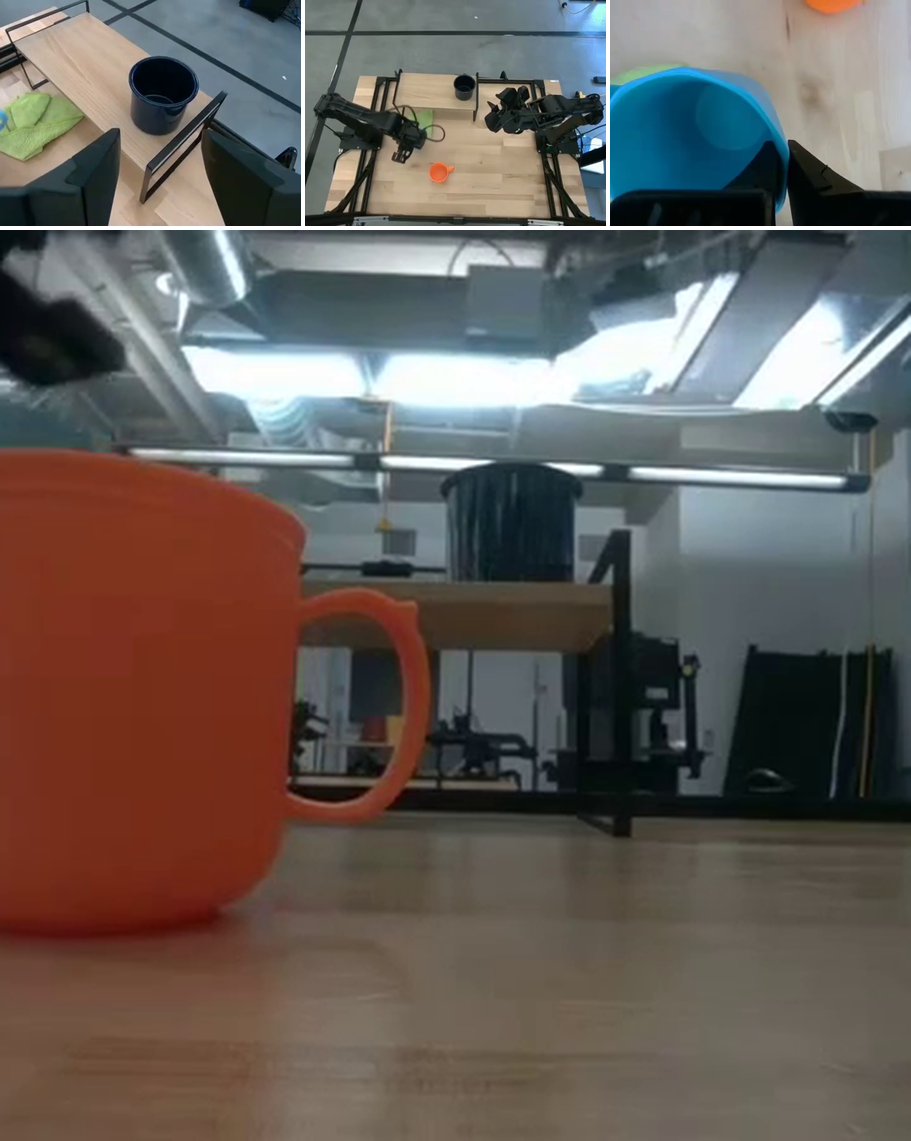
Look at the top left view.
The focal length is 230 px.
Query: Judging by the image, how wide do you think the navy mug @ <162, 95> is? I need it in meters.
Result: 0.092 meters.
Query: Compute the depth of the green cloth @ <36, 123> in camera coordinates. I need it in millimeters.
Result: 512 millimeters.
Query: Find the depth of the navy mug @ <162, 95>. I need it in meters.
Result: 0.403 meters.
